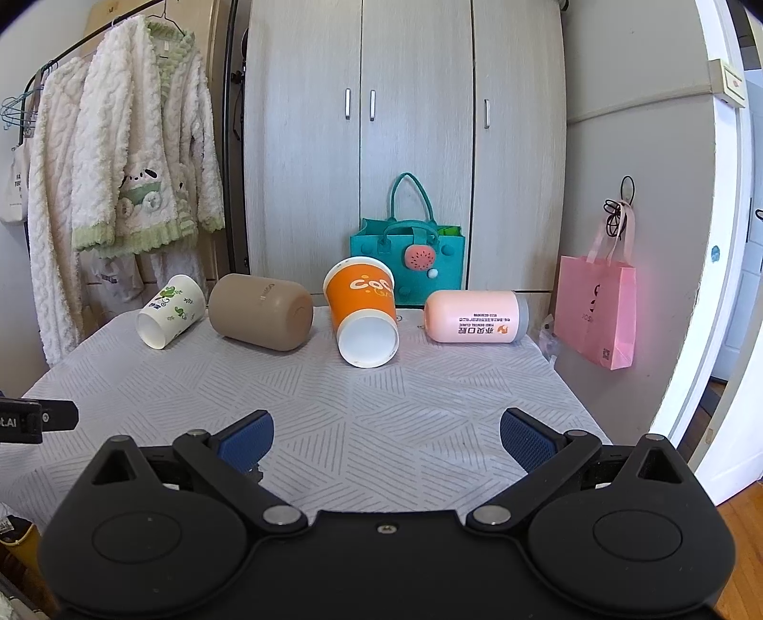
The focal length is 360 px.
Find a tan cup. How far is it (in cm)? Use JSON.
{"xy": [268, 313], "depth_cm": 34.5}
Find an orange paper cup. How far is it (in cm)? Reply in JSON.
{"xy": [358, 285], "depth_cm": 37.7}
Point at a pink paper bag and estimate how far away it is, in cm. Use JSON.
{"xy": [594, 317], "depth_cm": 83.0}
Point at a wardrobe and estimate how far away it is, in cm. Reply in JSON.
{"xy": [361, 93], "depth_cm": 87.6}
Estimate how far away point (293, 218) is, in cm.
101.2
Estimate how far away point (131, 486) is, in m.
0.053
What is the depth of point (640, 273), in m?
0.715
